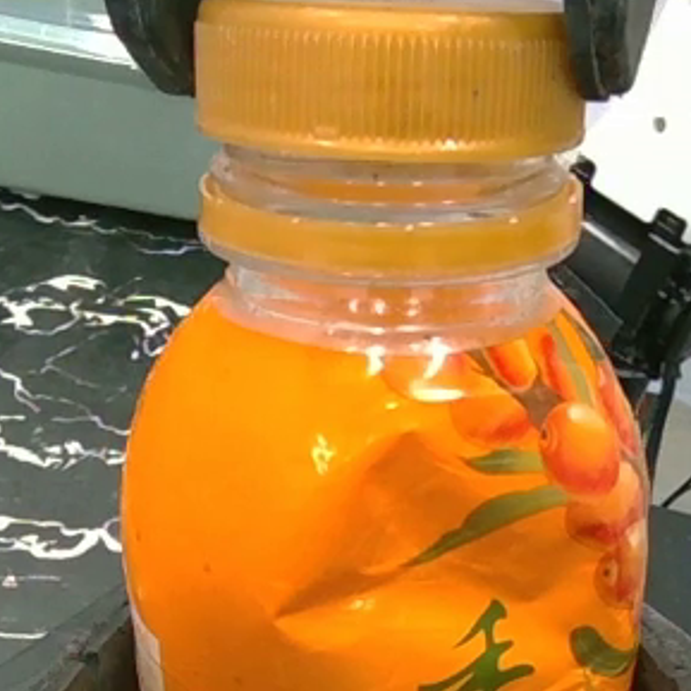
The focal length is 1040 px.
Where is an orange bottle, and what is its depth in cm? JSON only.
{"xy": [388, 467], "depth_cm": 9.7}
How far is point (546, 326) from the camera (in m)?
0.105
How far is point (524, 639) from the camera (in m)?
0.107
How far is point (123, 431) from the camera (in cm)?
49.4
